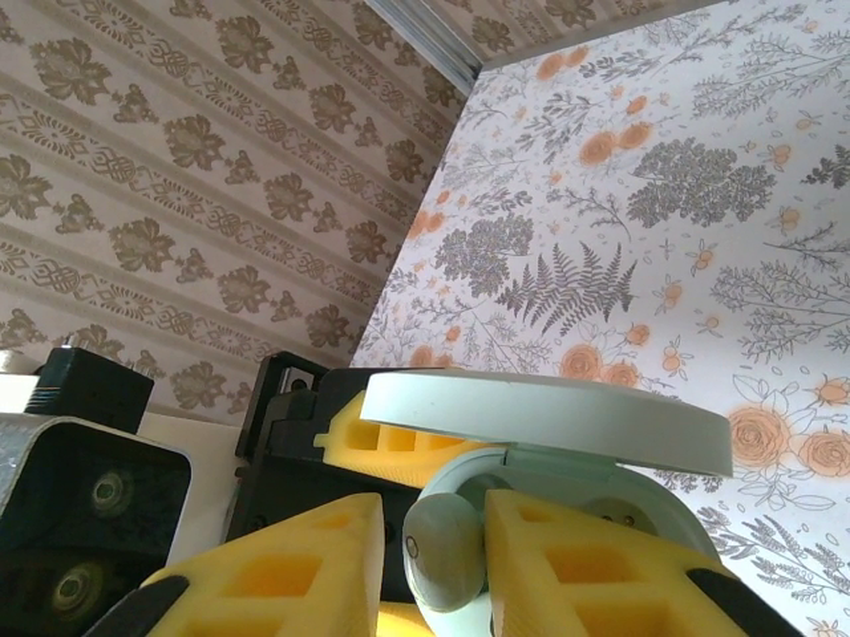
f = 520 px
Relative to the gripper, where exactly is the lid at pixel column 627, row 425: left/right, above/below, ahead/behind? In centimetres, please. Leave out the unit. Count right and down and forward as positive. (2.3, -3.3, -1.8)
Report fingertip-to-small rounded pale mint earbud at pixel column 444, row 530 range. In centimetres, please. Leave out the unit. 1.1
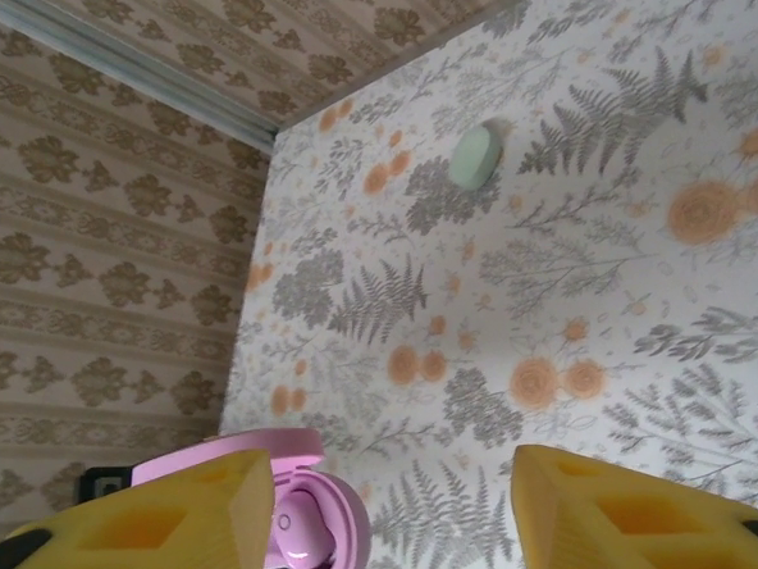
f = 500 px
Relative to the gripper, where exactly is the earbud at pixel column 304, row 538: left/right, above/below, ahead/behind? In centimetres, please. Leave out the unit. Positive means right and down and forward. (-2.5, 6.0, 3.2)
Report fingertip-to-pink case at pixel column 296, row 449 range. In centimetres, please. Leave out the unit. 4.9
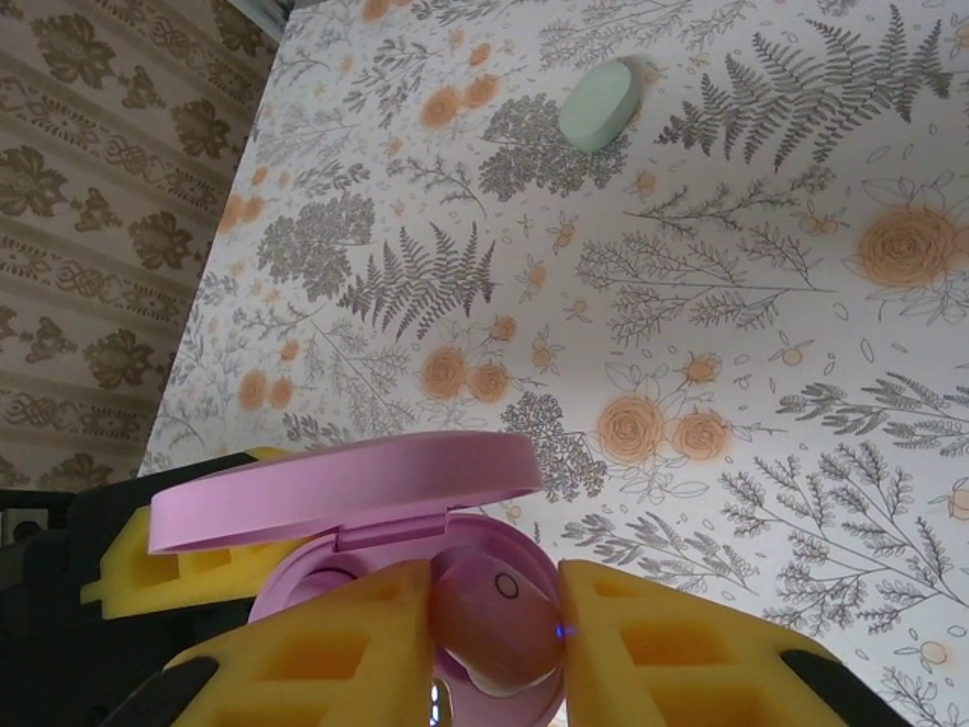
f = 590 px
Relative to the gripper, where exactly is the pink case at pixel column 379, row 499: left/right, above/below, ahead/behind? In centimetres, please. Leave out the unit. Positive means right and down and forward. (-1.5, -2.6, -1.1)
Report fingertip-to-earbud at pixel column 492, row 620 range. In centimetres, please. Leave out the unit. 1.1
